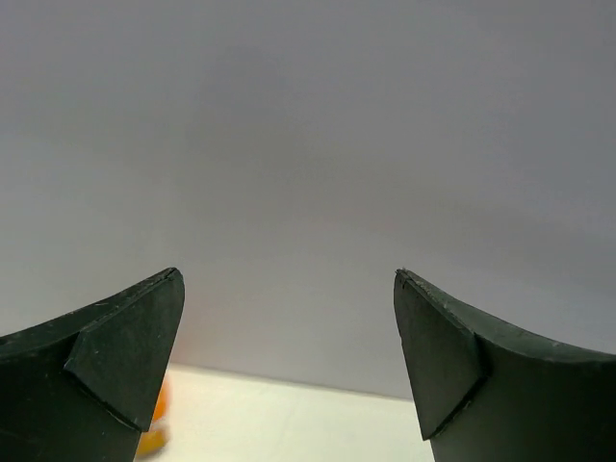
Question: What is the depth value of point (425, 384) in centimetres? Roughly is fine.
Answer: 11 centimeters

Question: From this vantage point, how far off is point (417, 221) in centimetres? Roughly is fine.
Answer: 36 centimeters

Question: Less than 70 centimeters between the lens and point (441, 262)? Return a boolean.
Answer: true

